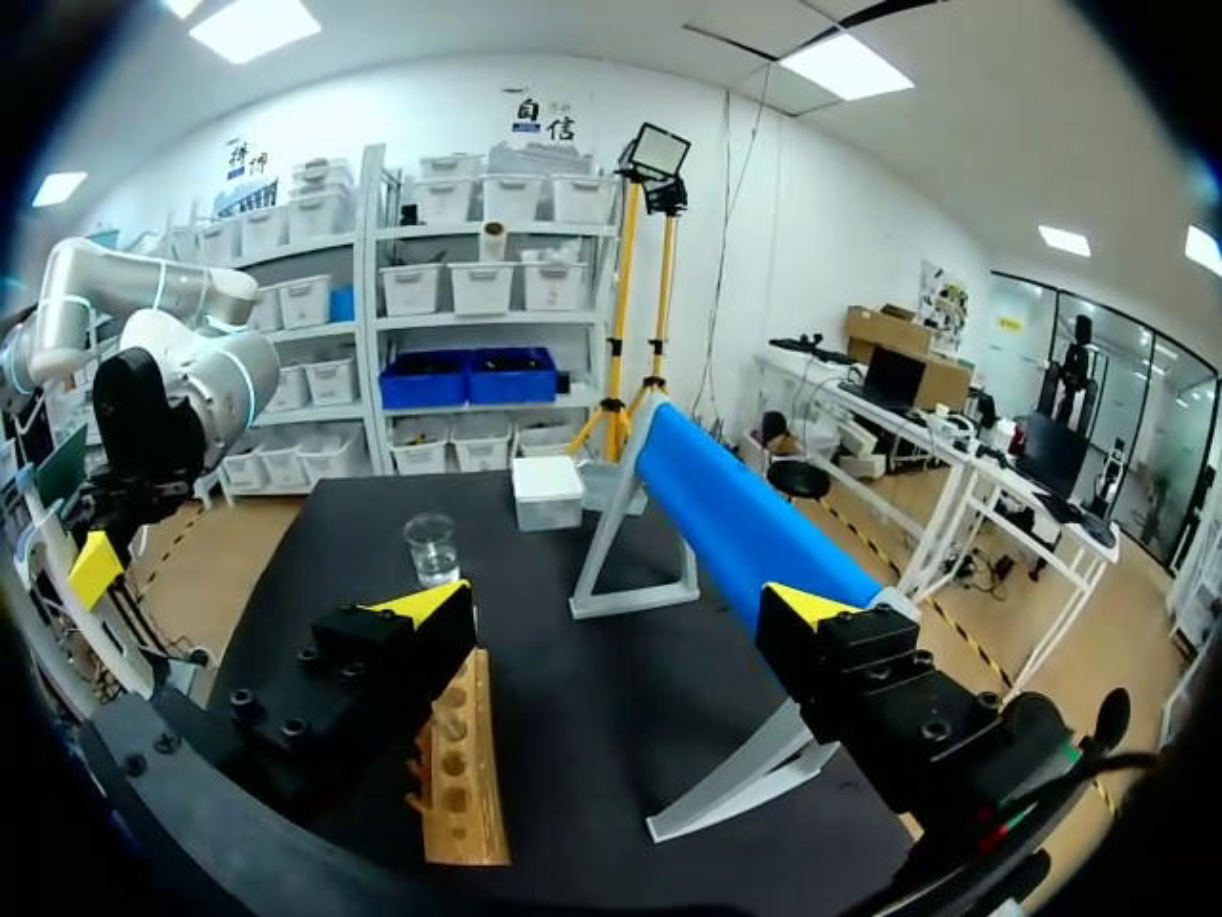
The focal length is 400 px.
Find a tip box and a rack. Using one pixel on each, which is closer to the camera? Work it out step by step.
Tip box: at (548, 490), depth ~ 60.1 cm
Rack: at (461, 767), depth ~ 20.7 cm
Depths: 20.7 < 60.1
Closer: rack
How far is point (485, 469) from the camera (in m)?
2.010
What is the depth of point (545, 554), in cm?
56.1
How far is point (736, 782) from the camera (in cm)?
16.3
